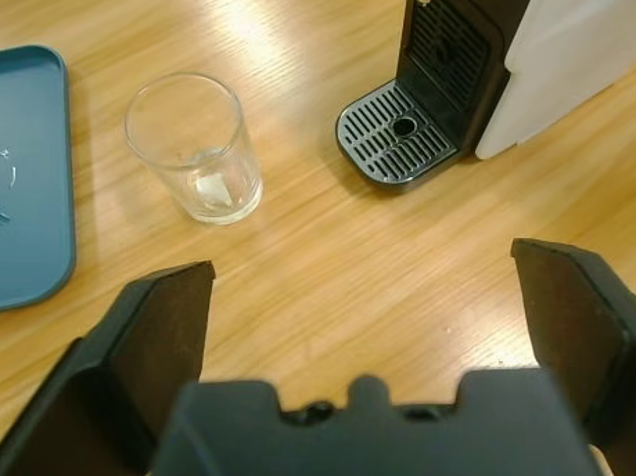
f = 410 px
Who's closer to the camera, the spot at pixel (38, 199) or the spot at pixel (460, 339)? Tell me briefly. Looks like the spot at pixel (460, 339).
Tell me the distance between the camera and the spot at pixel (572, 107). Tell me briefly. Estimated at 36.4 centimetres.
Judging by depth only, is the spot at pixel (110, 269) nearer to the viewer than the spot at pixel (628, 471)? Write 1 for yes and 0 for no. 0
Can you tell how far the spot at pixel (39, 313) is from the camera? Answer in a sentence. It's about 31.5 centimetres away.
